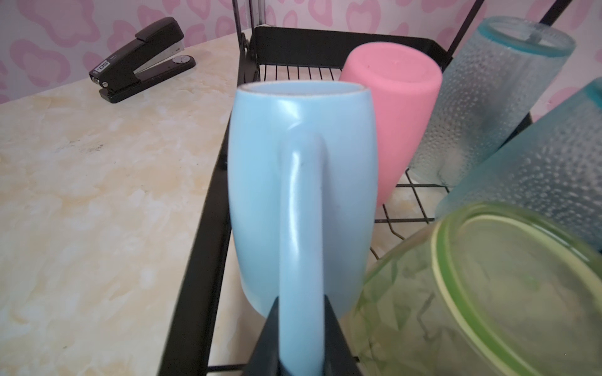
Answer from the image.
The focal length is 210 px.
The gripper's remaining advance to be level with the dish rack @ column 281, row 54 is 32.8 cm.
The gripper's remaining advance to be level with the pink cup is 7.4 cm.
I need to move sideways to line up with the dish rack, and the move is 2.5 cm left.
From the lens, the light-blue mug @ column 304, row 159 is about 6.3 cm away.
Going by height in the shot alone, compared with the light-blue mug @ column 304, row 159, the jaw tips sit lower.
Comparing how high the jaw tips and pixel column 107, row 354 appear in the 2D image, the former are higher.
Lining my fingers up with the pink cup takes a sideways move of 6.1 cm right.
